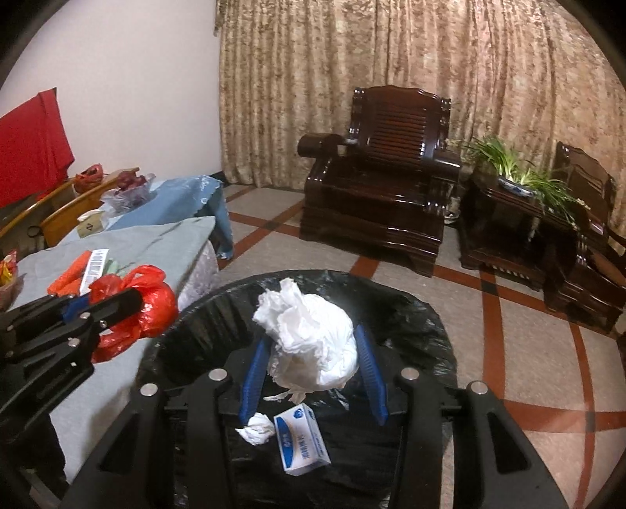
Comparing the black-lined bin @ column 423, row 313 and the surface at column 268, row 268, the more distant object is the surface at column 268, row 268.
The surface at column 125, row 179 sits 26.7 in from the camera.
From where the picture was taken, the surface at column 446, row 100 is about 44.2 in away.
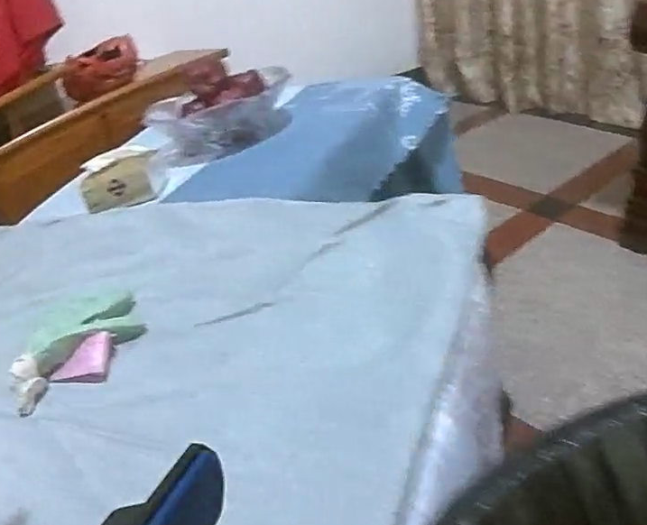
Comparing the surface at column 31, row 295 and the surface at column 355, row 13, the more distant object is the surface at column 355, row 13.
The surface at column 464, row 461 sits 12.6 in from the camera.
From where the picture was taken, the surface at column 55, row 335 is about 18.2 in away.
